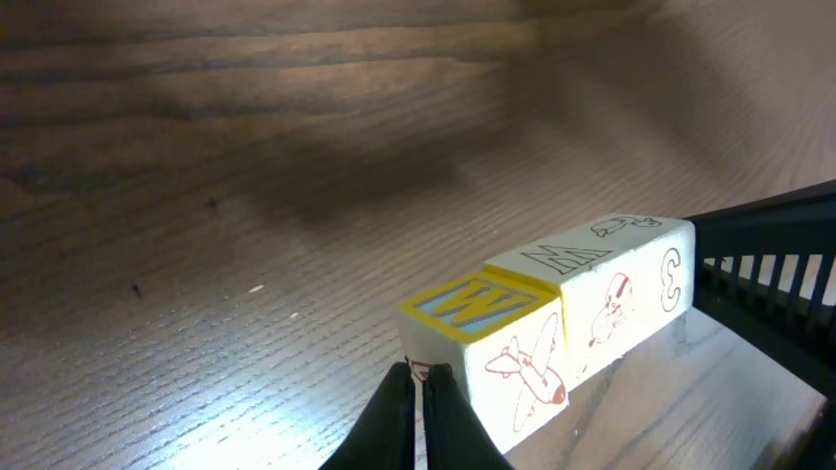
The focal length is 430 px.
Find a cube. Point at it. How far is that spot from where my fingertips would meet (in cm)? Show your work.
Where the fingertips would meet: pixel (417, 385), depth ≈ 9.5 cm
Cube: pixel (529, 324), depth ≈ 9.2 cm
Ahead = object depth − fingertip depth = 9.2 − 9.5 = -0.3 cm
Right of the fingertips ≈ 2.4 cm
Down from the fingertips ≈ -1.5 cm
Total distance = √(ahead² + right² + down²) = √((-0.3)² + 2.4² + (-1.5)²) = 2.8 cm
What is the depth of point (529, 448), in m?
0.221
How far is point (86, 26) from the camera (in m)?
0.139
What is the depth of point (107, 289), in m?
0.138
